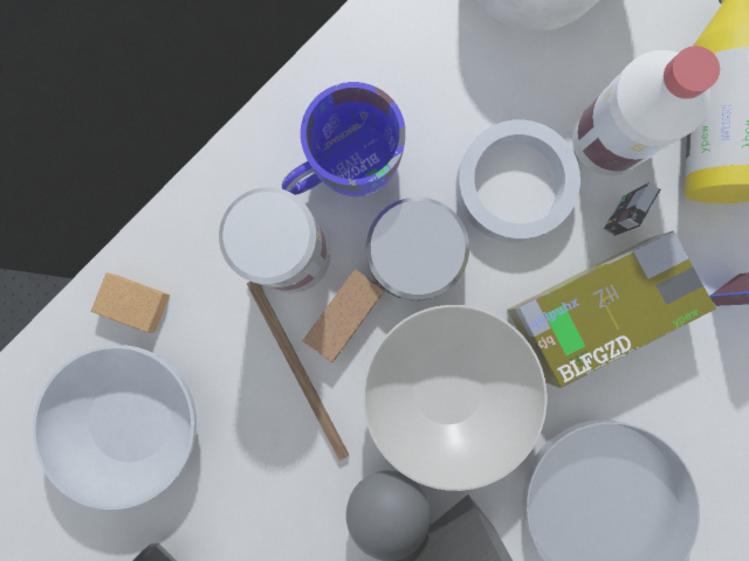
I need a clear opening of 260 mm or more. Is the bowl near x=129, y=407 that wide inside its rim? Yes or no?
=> no
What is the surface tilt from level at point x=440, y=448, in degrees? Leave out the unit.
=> 36
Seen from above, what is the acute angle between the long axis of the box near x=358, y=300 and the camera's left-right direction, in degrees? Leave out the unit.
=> 54
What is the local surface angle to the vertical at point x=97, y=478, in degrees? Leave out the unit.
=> 53
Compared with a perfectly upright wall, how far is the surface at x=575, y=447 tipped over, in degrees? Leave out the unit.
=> 90
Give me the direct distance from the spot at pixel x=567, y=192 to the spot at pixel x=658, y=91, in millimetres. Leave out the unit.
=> 114
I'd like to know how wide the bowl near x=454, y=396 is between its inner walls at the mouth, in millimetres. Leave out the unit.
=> 139
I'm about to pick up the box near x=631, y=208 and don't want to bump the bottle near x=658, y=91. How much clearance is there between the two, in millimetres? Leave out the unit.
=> 19
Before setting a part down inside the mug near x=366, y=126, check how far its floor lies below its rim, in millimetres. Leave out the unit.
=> 68
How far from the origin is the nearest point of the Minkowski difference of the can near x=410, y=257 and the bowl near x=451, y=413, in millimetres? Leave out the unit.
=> 11
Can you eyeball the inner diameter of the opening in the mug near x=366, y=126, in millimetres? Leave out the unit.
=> 72
